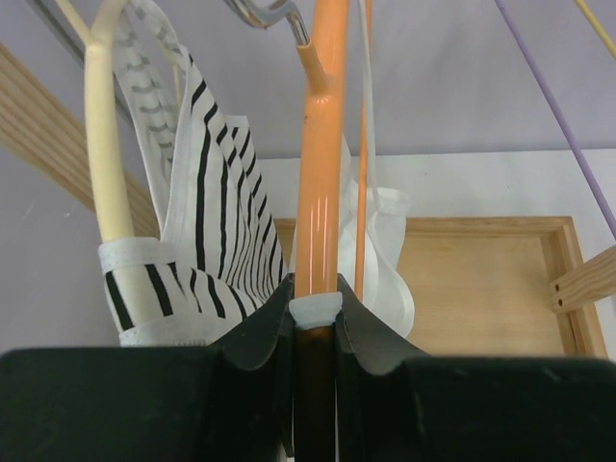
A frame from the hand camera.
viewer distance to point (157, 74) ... 295 mm.
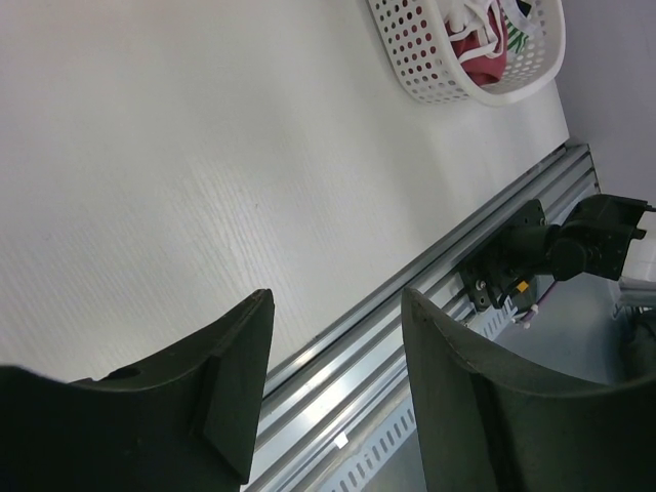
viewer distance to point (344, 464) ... 370 mm.
